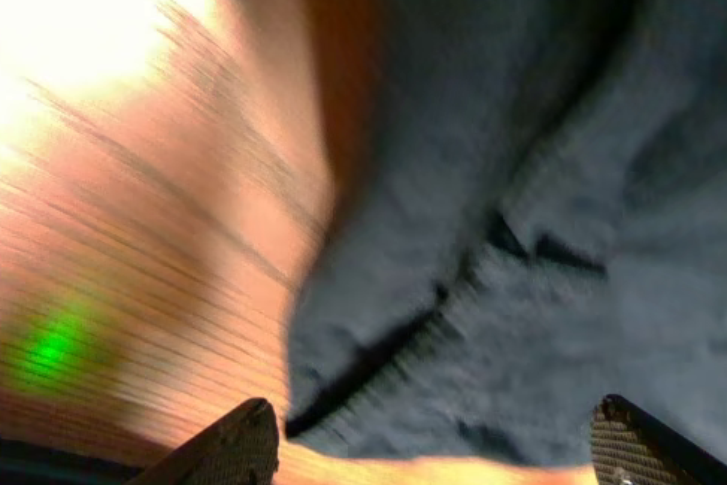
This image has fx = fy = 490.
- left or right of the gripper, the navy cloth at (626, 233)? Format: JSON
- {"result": "right"}
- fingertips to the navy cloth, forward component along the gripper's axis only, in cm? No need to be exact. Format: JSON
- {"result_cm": 5}
